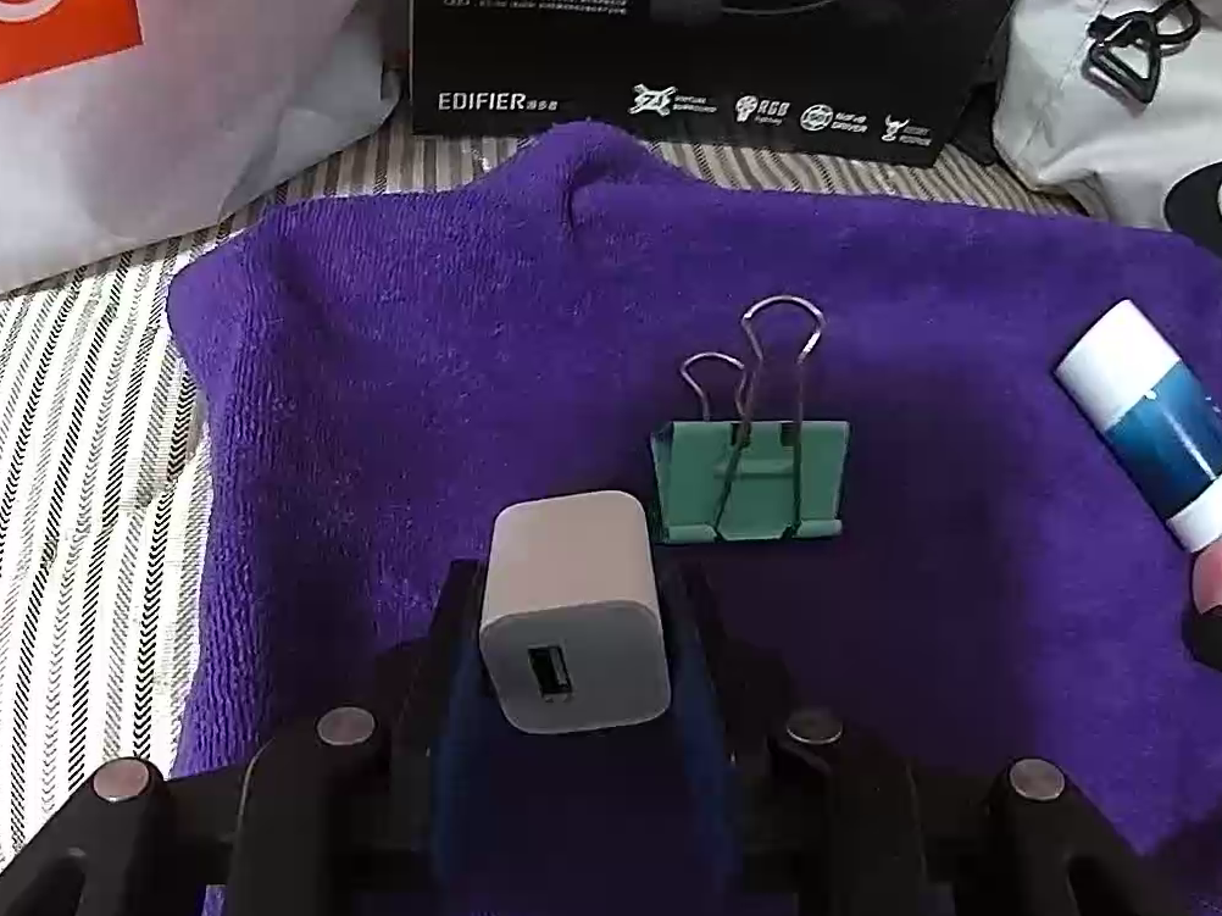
Input: Could you tell me whether the white charger would fit into a gap 1 cm wide?
Output: No.
Input: Camera-to-purple towel range, in centimeters? Leave out the unit.
Output: 16
